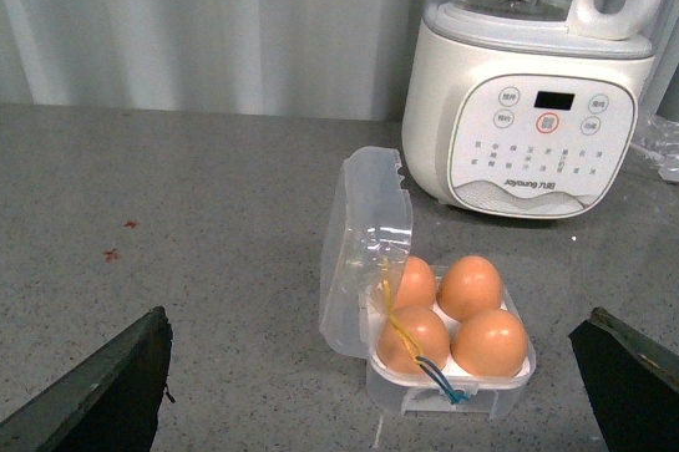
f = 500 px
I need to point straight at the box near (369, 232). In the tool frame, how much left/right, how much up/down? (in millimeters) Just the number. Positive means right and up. (10, -46)
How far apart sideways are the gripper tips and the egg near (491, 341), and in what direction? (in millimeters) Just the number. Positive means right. 80
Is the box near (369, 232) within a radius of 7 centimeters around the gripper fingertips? No
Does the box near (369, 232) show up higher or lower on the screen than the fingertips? Higher
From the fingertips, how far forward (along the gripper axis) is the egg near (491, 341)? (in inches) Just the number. 4.9
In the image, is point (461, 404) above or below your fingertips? Below
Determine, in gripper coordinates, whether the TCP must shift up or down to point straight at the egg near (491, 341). down
